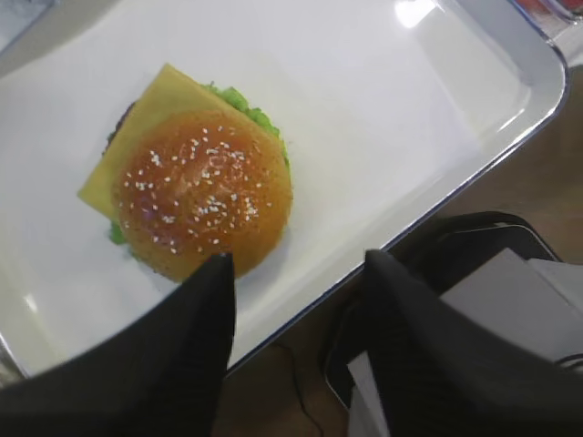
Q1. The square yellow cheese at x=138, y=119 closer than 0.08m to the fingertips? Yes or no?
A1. No.

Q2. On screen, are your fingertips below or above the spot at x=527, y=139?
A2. Below.

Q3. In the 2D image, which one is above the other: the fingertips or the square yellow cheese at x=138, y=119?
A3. The square yellow cheese at x=138, y=119.

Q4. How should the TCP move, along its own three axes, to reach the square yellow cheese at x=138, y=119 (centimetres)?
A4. Left 8cm, up 2cm, forward 14cm.

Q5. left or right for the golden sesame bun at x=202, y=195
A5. Left.

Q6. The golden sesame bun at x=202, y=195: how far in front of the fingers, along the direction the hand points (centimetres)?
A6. 10cm.

